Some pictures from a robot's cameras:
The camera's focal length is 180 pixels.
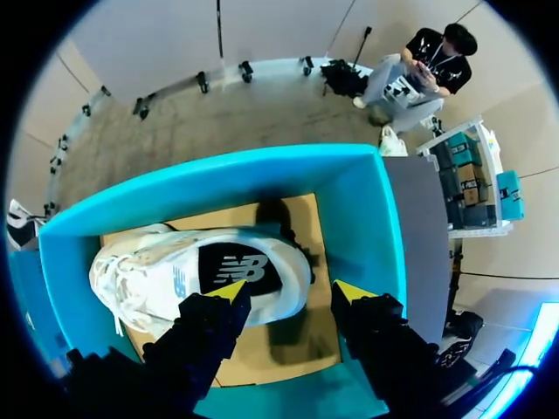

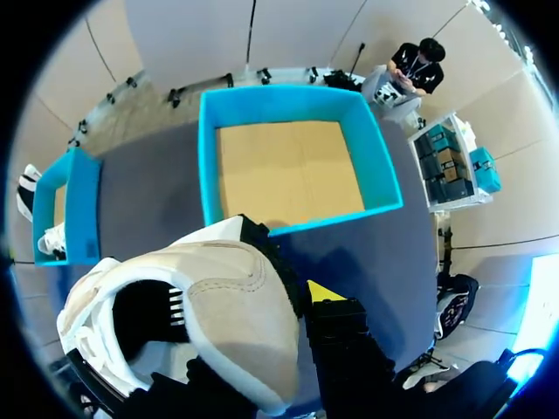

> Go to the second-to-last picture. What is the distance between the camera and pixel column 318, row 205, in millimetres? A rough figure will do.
238 mm.
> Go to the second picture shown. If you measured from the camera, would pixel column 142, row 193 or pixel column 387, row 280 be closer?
Pixel column 142, row 193.
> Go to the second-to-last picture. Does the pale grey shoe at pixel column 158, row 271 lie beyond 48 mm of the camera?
Yep.
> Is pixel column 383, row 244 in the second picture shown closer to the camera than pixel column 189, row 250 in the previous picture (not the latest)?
Nope.
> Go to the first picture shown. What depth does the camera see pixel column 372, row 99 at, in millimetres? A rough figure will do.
1086 mm.
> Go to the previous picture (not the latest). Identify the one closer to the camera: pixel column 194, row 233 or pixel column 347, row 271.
Pixel column 194, row 233.
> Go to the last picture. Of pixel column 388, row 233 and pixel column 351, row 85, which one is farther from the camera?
Pixel column 351, row 85.
